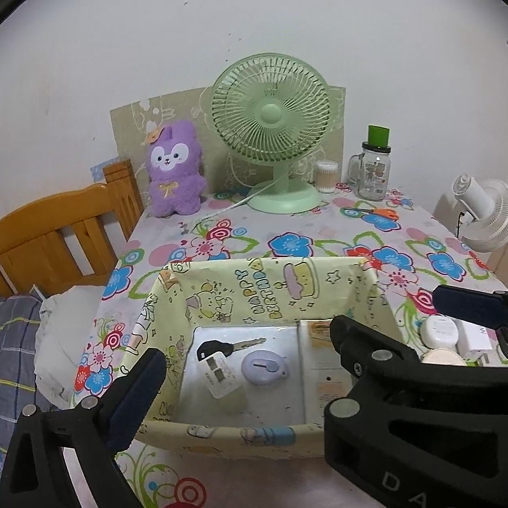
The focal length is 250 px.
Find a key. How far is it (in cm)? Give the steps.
Position in the image: (208, 347)
Endpoints: (197, 351), (265, 340)
Span in the image = sqrt((265 - 197)**2 + (351 - 340)**2) = 69 px
Real span ~ 7.4 cm
Distance = focal length * real span / span in the image = 250 * 7.4 / 69 = 26.8 cm
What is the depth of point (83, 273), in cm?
67.5
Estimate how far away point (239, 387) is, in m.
0.18
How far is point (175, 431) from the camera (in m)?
0.11
